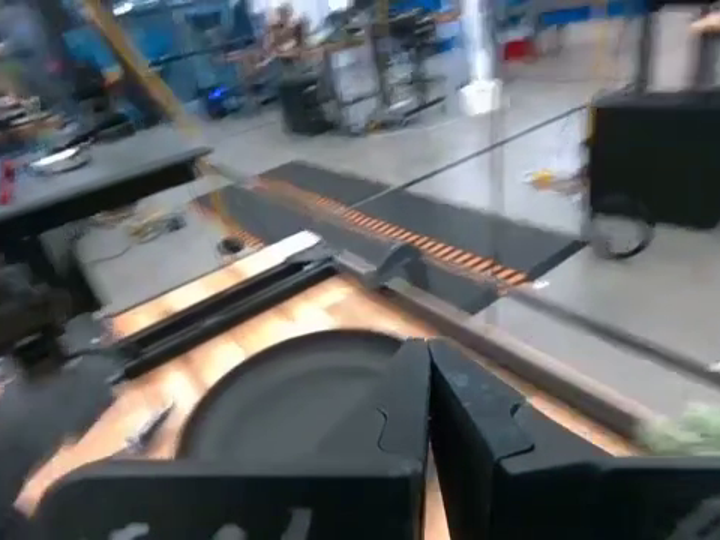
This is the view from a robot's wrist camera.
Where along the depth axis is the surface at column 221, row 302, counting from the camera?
The surface at column 221, row 302 lies at roughly 0.679 m from the camera.
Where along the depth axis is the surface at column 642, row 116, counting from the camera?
The surface at column 642, row 116 lies at roughly 2.008 m from the camera.
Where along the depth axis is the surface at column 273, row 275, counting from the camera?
The surface at column 273, row 275 lies at roughly 0.714 m from the camera.
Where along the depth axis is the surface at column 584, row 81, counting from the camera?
The surface at column 584, row 81 lies at roughly 4.601 m from the camera.
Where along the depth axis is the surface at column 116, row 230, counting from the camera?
The surface at column 116, row 230 lies at roughly 3.730 m from the camera.
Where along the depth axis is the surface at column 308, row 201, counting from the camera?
The surface at column 308, row 201 lies at roughly 3.415 m from the camera.
